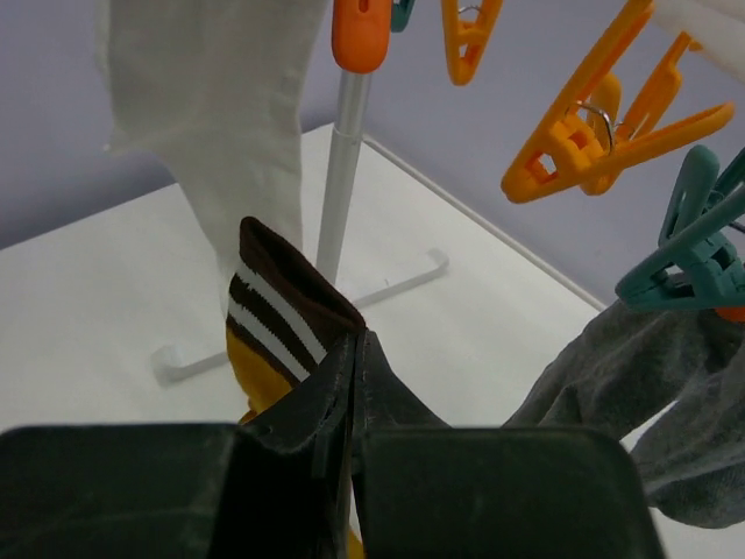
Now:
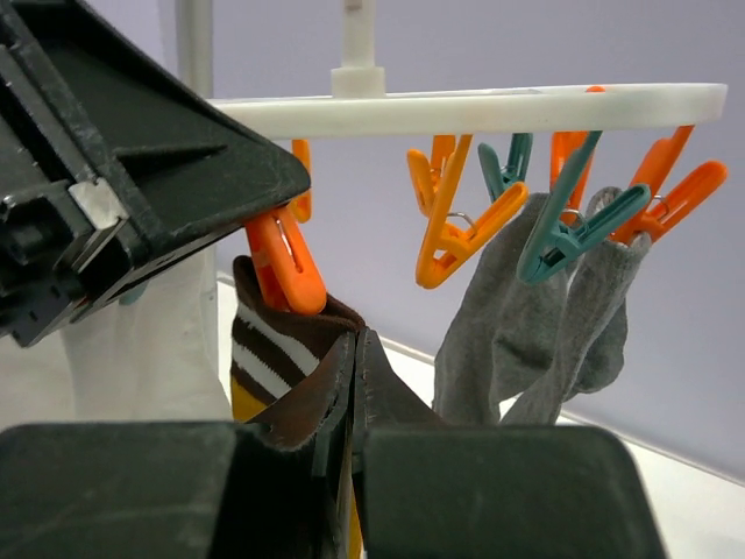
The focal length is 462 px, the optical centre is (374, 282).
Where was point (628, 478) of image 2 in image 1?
on the gripper
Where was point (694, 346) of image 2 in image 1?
out of view
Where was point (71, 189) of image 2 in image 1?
out of view
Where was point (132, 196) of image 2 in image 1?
moved
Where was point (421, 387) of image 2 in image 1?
[524, 288]
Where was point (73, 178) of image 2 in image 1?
out of view
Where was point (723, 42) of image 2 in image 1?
out of view
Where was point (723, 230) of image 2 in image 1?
out of view
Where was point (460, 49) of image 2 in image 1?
out of view
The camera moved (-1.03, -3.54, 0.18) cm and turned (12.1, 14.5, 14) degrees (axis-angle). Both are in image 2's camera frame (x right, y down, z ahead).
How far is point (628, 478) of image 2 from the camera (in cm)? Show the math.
Match in image 1: it moves with the camera, so can't triangulate
Depth by eye ≈ 3.2 cm
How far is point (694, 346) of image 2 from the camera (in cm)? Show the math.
Match in image 1: out of view, so can't triangulate
Depth by eye ≈ 54.8 cm
